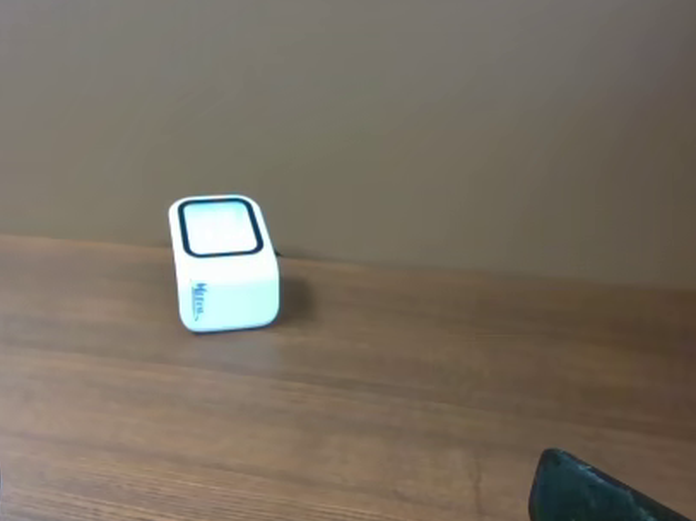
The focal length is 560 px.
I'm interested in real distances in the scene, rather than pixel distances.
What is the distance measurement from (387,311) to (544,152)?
0.22m

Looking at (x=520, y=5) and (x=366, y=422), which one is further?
(x=520, y=5)

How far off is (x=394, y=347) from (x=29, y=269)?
0.39 m

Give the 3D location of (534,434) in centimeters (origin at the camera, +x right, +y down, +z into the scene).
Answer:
(12.4, 11.9, 39.6)

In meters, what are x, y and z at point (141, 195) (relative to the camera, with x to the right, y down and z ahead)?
(-0.239, -0.075, 0.615)

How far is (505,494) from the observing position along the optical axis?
13.47 inches

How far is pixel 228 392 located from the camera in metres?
0.40

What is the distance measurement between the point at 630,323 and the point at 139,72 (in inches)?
21.29

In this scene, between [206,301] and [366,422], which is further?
[206,301]

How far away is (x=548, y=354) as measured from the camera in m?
0.49

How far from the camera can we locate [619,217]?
603mm

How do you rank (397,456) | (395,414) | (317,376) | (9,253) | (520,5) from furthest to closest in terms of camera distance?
(9,253)
(520,5)
(317,376)
(395,414)
(397,456)

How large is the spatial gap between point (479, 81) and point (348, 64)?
4.95 inches

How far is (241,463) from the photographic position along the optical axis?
340 mm

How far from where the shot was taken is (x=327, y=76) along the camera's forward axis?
0.55 meters

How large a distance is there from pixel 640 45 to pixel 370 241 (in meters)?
0.30

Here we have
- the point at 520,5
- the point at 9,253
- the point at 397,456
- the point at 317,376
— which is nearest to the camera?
the point at 397,456

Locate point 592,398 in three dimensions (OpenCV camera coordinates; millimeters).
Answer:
(179, 104, 441)

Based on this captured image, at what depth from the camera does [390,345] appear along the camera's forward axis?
481 millimetres

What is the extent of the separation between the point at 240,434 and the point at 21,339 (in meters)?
0.23

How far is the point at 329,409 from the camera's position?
0.40 metres

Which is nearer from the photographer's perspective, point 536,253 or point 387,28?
point 387,28

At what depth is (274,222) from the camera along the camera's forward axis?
0.62m
